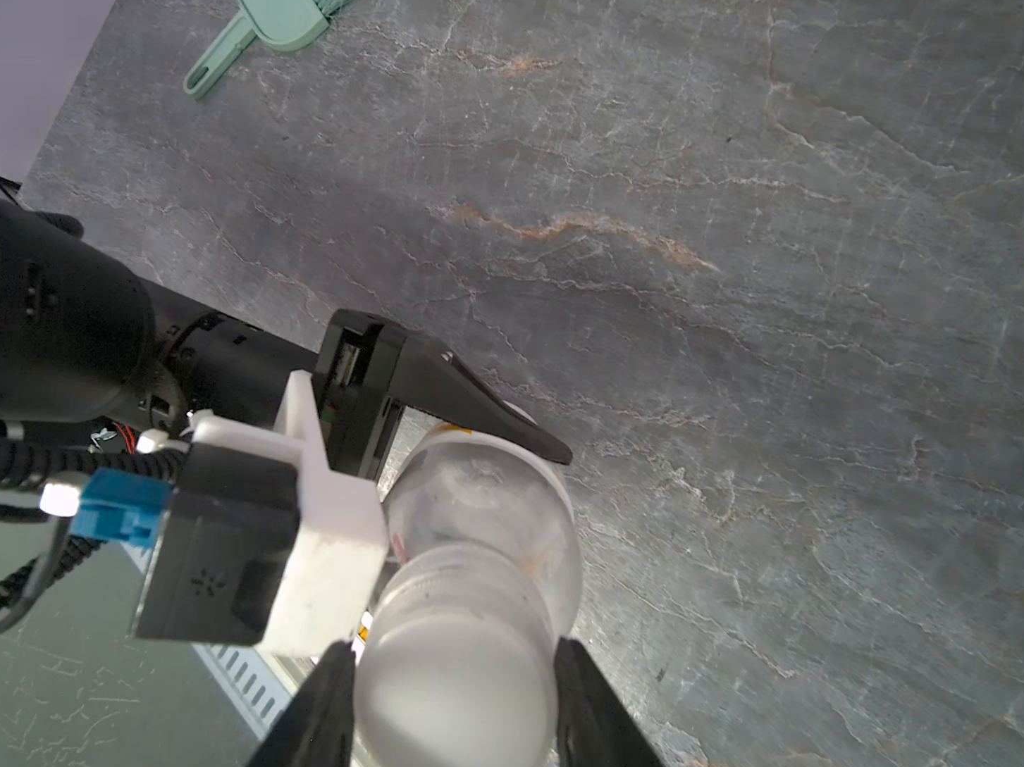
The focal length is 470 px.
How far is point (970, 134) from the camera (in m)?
0.245
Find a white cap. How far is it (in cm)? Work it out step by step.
Position in the image: (454, 686)
Edges: (357, 676), (553, 672)
Size in the image = sqrt((553 - 357)^2 + (676 - 672)^2) = 196 px
Physical size: about 3.6 cm
Depth = focal length * physical size / size in the image = 470 * 3.6 / 196 = 8.6 cm
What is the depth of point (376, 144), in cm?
35.6
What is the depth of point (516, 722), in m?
0.086
